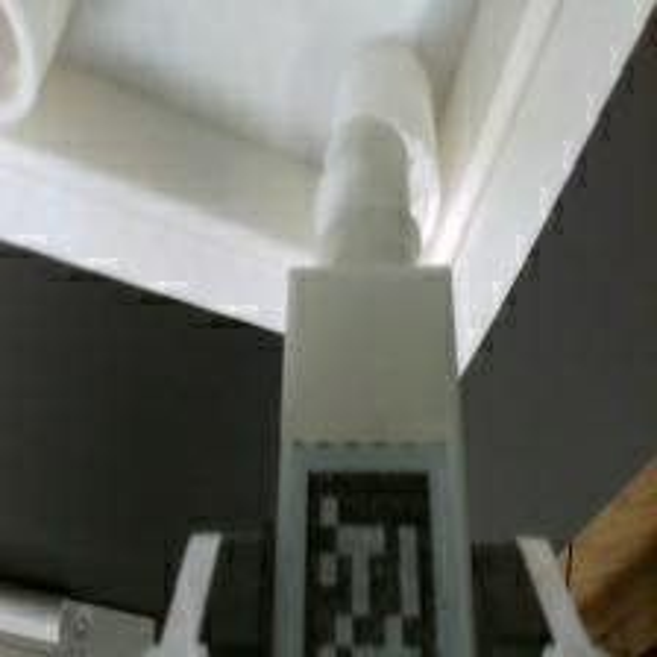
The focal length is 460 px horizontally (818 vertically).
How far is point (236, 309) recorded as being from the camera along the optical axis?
16.4cm

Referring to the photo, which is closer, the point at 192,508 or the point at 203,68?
the point at 203,68

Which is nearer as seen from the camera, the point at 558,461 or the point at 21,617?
the point at 558,461

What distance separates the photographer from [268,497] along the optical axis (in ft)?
0.913

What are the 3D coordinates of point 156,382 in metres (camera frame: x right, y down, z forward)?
(-0.087, 0.017, 0.229)

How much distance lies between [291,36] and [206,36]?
0.088 feet

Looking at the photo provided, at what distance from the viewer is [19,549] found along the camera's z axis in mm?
320

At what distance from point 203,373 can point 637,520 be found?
2008 millimetres

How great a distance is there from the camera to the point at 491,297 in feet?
0.516

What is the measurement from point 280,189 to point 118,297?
9.0 cm

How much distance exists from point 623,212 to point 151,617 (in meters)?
0.355

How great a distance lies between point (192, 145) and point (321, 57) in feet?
0.148

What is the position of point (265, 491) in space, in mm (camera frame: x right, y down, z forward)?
(-40, 56, 275)

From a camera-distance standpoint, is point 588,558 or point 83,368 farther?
point 588,558

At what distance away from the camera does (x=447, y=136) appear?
5.82 inches

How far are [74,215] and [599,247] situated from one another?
19.1 centimetres

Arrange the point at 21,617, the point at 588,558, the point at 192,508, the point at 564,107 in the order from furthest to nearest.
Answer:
the point at 588,558 → the point at 21,617 → the point at 192,508 → the point at 564,107

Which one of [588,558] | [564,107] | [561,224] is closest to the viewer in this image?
[564,107]

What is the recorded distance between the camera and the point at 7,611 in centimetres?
32.4

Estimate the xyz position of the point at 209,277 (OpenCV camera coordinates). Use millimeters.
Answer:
(-42, -9, 158)

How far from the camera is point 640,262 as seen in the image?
187 mm

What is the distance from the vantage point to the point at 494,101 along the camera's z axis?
0.126 m

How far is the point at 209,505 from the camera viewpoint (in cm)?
28.5
